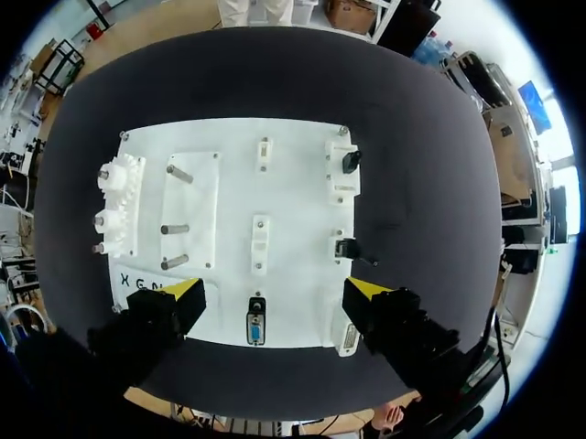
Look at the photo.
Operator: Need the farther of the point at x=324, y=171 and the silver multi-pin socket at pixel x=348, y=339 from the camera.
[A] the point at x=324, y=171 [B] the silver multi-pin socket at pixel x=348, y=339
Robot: [A]
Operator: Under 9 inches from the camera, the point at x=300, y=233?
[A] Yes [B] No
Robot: [A]
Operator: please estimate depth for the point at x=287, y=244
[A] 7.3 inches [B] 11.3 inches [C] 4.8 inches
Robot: [A]
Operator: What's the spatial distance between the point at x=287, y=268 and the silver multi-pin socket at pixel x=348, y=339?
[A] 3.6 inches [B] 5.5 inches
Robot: [A]
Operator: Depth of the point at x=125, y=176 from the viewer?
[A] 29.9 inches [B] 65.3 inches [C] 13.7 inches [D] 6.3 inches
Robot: [D]
